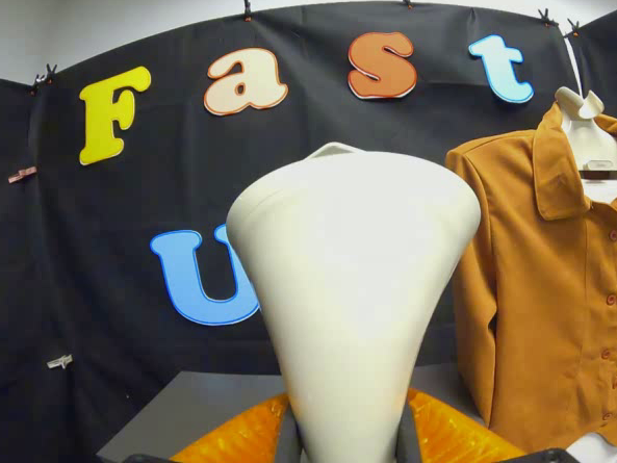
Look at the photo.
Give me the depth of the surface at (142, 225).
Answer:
around 920 millimetres
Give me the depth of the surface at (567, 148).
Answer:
around 305 millimetres
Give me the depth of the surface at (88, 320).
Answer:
around 946 millimetres
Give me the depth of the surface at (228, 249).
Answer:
around 924 millimetres
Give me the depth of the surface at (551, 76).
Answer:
around 825 millimetres
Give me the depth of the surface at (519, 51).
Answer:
around 830 millimetres
